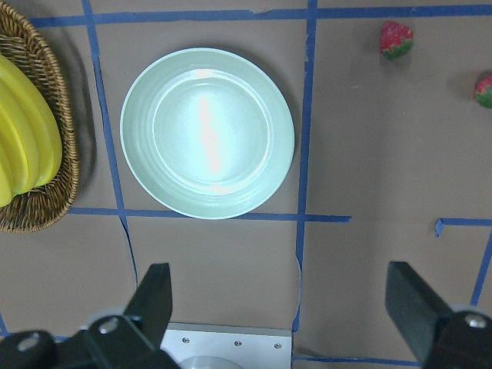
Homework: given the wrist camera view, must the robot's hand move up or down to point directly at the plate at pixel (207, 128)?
up
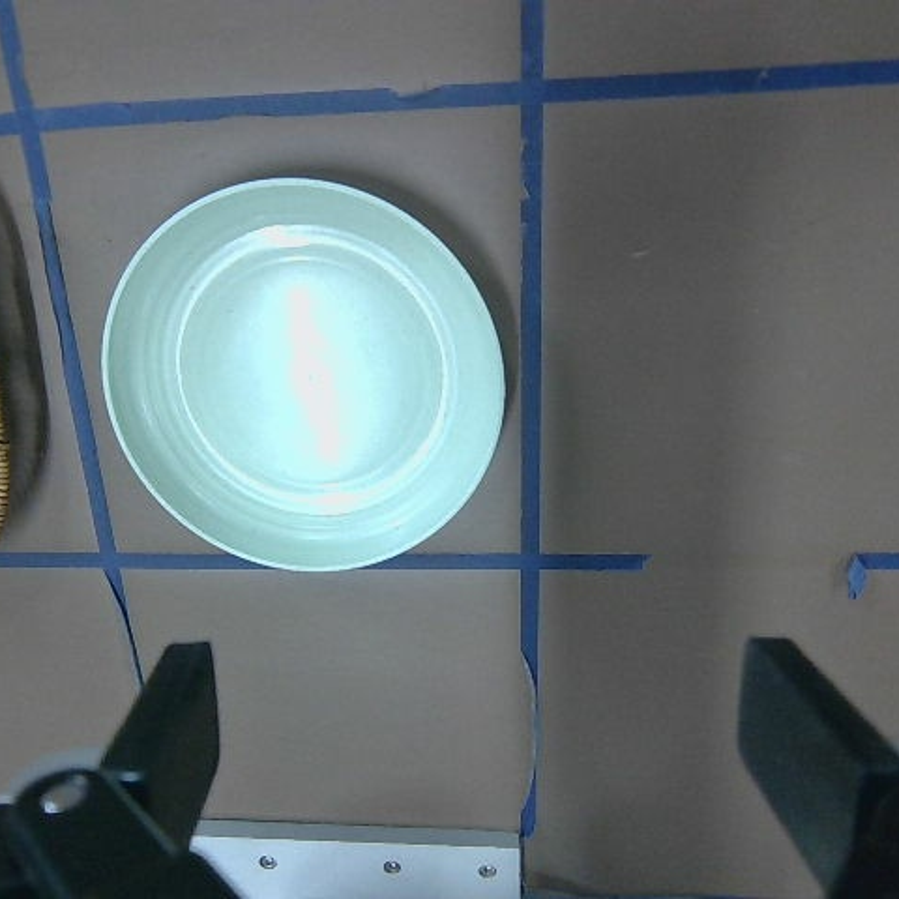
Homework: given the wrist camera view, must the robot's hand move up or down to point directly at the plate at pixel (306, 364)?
up
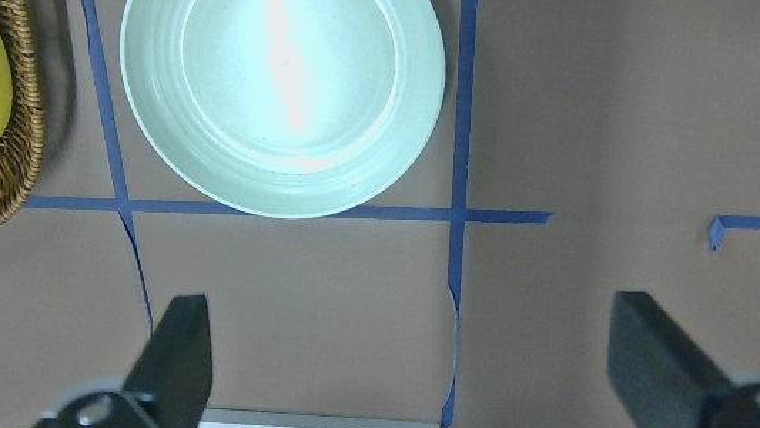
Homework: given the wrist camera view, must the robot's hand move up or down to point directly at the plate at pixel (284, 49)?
up
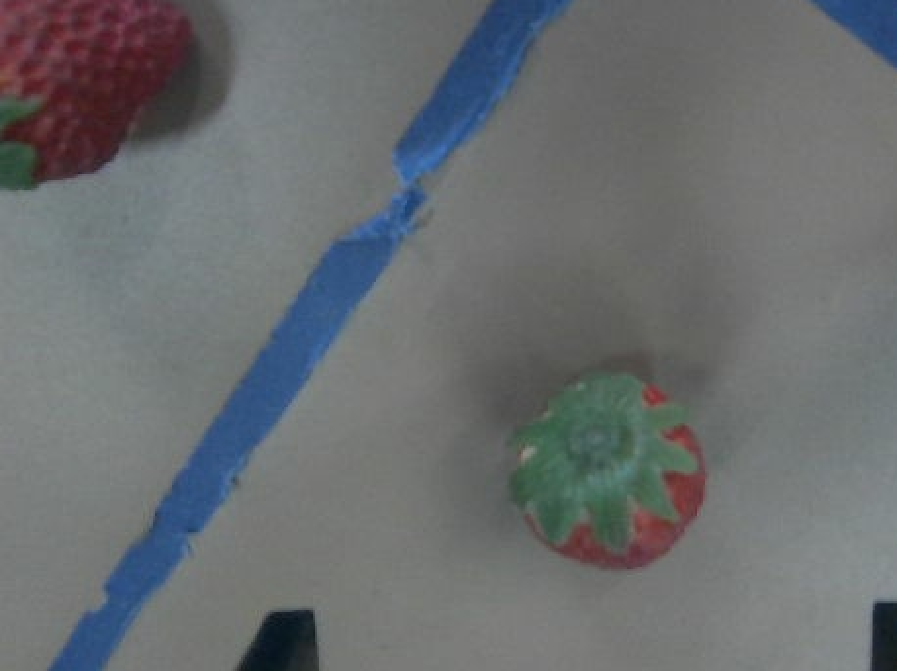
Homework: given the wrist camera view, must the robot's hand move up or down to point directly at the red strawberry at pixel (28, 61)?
up
